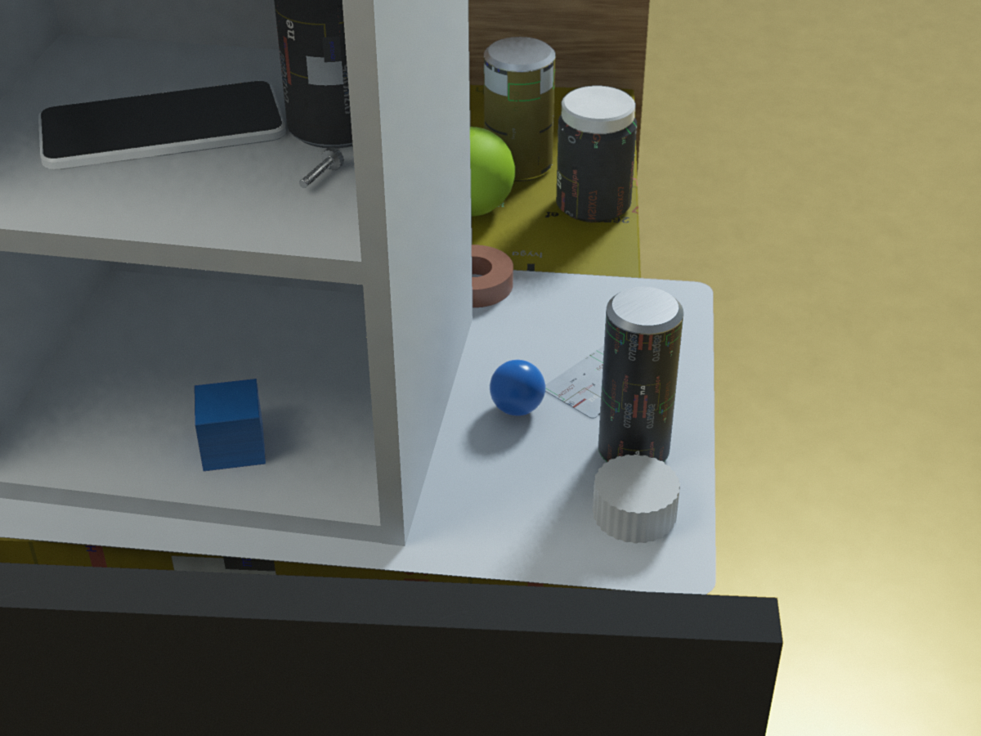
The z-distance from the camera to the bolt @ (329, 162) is 89.7 centimeters.
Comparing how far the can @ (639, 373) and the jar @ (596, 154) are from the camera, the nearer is the can.
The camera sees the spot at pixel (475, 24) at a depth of 146.3 centimeters.
